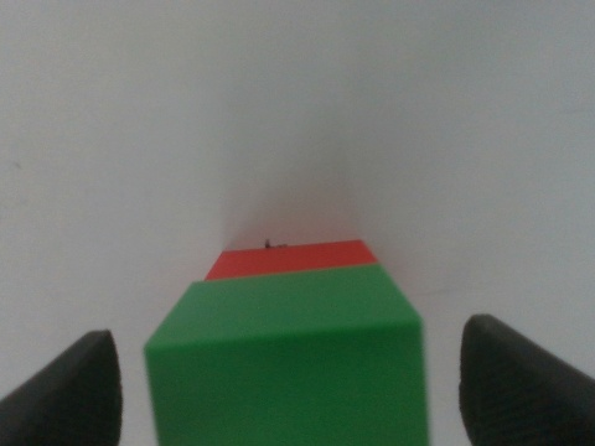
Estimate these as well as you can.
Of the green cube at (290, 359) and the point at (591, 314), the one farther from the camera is the point at (591, 314).
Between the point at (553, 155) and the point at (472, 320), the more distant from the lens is the point at (553, 155).
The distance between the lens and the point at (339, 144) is 18.4 cm.
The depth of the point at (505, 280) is 19.2 cm.
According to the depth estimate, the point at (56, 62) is 17.6 cm from the camera.
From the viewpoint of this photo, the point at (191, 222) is 18.6 cm away.
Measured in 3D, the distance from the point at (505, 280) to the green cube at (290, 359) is 11.6 cm.
